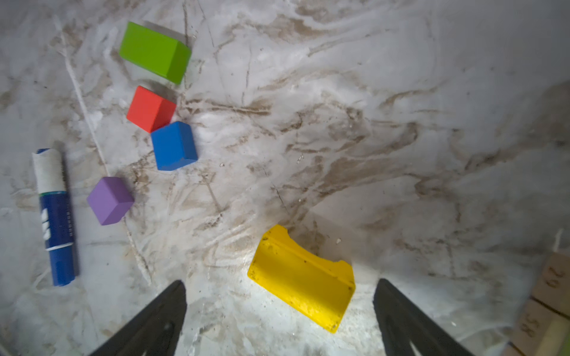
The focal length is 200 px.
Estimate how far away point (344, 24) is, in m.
0.137
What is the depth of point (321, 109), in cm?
14.1
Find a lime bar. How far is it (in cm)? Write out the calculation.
Position in the image: (154, 52)
Edges: (123, 36), (186, 66)
Span in pixels = √((186 - 123)² + (66 - 36)²) = 70 px
Real span ≈ 6.3 cm
Depth = focal length × real span / span in pixels = 200 × 6.3 / 70 = 18.0 cm
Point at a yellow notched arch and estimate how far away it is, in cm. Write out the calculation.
Position in the image: (300, 279)
Edges: (256, 251), (349, 303)
Span in pixels = √((349 - 256)² + (303 - 251)²) = 107 px
Real span ≈ 5.7 cm
Depth = focal length × real span / span in pixels = 200 × 5.7 / 107 = 10.7 cm
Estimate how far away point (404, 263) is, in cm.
12.5
